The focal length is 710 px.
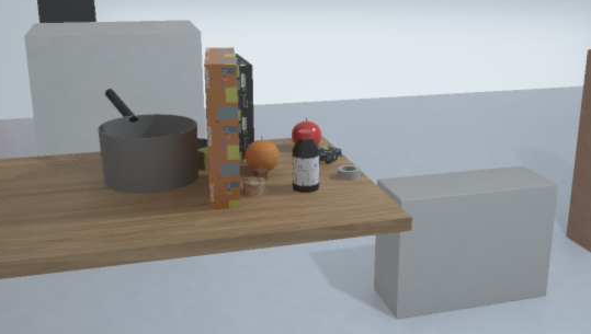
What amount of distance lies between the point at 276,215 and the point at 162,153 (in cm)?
27.3

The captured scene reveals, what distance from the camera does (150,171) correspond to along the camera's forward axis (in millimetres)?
1414

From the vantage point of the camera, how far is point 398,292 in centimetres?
268.9

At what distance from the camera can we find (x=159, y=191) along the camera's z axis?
56.39 inches

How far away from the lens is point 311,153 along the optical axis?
55.21 inches

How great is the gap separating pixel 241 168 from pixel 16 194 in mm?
459

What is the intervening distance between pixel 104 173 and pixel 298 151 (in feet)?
1.319

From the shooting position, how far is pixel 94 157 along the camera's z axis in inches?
65.52

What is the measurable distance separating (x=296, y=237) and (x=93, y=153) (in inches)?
26.14

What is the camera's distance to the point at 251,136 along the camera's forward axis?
5.286 feet

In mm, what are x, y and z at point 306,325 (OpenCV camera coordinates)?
(42, 603, 2694)

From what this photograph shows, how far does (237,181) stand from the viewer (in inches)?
52.39

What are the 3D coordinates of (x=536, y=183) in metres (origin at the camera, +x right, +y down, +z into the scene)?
(0.952, 0.065, 2.738)

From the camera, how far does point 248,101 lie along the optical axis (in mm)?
1584

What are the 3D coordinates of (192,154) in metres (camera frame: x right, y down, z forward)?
(-0.212, -0.025, 1.469)

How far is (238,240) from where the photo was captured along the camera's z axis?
122.7 cm

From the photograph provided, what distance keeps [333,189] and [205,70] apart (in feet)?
1.212

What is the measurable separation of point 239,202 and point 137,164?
0.741 ft
